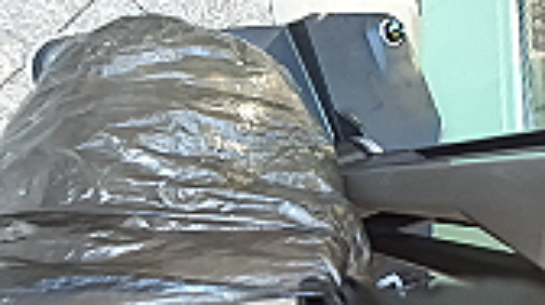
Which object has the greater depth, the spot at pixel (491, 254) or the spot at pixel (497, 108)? spot at pixel (497, 108)
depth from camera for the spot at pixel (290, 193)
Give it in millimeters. 141
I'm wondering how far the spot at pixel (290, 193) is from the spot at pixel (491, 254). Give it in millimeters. 109
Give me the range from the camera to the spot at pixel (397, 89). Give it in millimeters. 563
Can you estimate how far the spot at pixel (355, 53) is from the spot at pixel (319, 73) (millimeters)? 85
